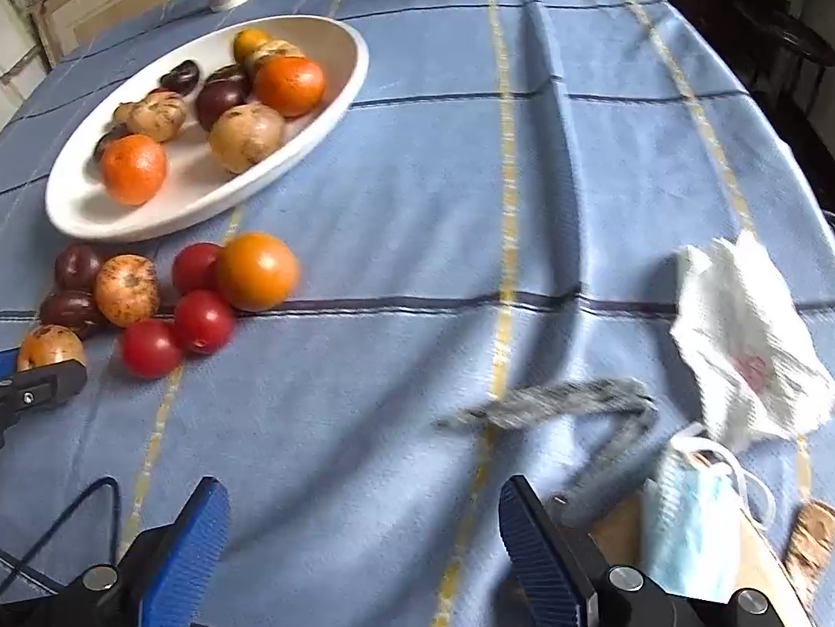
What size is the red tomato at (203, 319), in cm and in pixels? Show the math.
Real size ≈ 3.0 cm
Edge pixels: (203, 290), (203, 353)
Size in the image = 353 - 290 = 63 px
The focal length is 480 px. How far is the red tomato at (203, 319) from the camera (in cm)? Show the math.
Depth = focal length · real size / size in the image = 480 · 3.0 / 63 = 22.9 cm
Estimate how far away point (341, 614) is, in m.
0.161
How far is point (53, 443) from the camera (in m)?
0.231
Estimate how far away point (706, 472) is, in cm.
12.1
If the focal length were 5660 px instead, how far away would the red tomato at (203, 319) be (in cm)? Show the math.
Depth = focal length · real size / size in the image = 5660 · 3.0 / 63 = 269.5 cm
